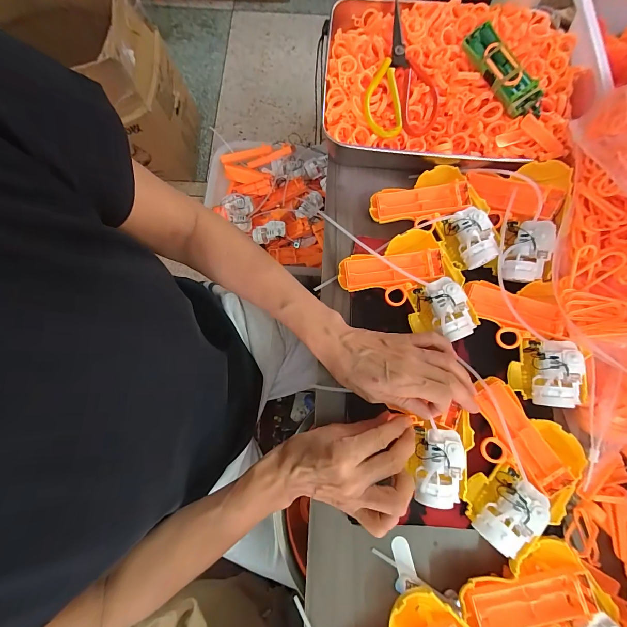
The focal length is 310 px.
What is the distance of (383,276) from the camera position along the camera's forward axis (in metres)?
0.363

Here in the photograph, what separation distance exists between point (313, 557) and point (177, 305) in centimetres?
29.0

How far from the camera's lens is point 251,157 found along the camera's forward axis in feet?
2.147

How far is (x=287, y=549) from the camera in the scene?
1.516 feet

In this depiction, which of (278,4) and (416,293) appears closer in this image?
(416,293)

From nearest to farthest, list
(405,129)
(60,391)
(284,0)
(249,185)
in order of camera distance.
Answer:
(60,391) → (405,129) → (249,185) → (284,0)

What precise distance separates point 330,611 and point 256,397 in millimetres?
230

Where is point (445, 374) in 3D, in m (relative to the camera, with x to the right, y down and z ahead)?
(0.126, 0.059, 0.292)

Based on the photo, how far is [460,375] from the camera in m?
0.303

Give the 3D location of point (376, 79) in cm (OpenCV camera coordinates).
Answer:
(7.6, -28.4, 37.1)

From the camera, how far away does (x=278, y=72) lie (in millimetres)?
1309

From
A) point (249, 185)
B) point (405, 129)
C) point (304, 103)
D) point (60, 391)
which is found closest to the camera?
point (60, 391)

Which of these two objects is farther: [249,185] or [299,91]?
[299,91]

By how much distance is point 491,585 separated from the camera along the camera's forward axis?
11.23 inches

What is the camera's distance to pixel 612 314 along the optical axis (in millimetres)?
306

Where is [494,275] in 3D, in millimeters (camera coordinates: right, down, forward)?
(220, -46, 371)

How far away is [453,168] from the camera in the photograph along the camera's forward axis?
38.4 centimetres

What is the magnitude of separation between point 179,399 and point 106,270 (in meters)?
0.116

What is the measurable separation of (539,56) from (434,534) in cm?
57.0

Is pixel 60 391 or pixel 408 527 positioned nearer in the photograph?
pixel 60 391

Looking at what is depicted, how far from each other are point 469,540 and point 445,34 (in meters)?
0.591

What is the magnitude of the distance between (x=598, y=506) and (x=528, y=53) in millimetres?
522

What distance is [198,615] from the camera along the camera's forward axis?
43.1cm
